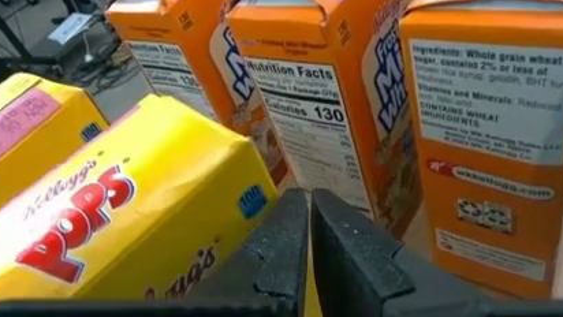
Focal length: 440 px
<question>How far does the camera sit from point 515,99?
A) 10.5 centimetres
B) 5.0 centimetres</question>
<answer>A</answer>
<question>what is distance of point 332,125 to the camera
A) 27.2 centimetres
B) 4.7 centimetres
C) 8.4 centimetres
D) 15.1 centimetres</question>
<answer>D</answer>
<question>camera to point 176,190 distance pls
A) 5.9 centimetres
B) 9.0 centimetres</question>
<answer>B</answer>
